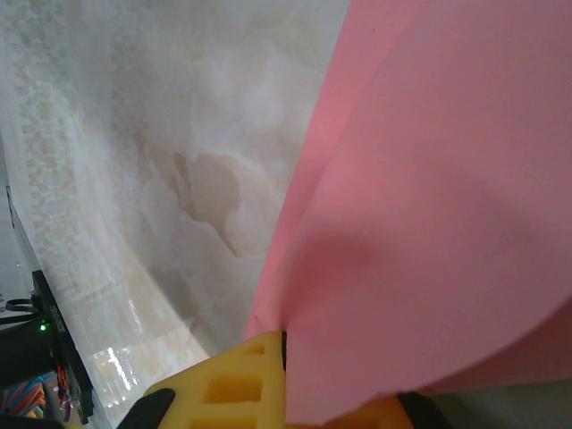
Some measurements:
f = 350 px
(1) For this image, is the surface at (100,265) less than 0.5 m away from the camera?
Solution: yep
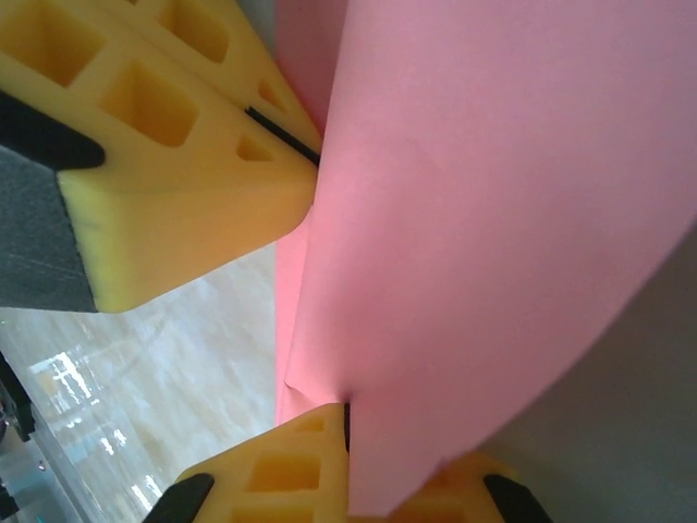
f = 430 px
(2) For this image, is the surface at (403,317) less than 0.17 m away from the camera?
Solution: yep
